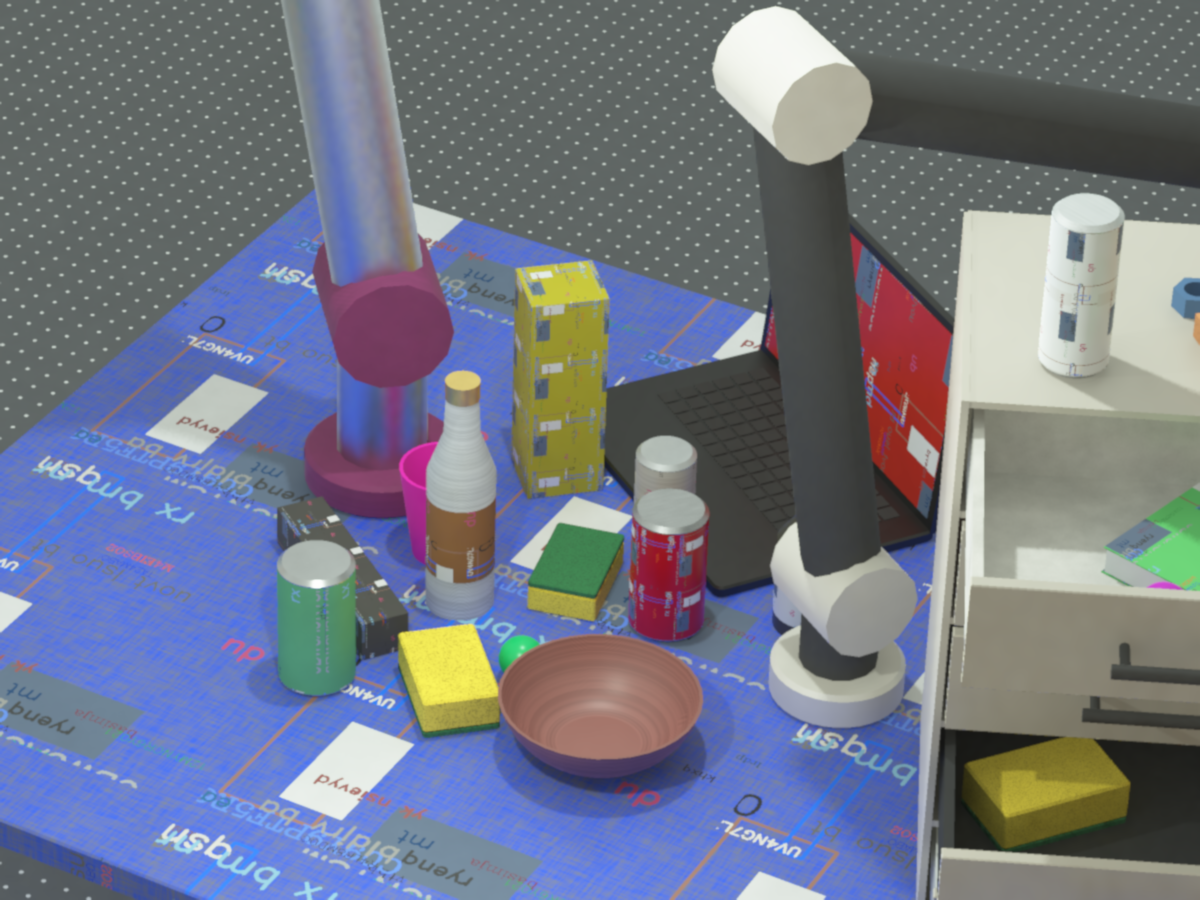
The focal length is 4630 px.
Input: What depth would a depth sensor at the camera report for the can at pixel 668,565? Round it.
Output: 396cm.
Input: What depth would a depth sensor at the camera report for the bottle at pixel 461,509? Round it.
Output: 396cm.
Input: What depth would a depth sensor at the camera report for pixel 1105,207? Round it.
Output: 340cm.
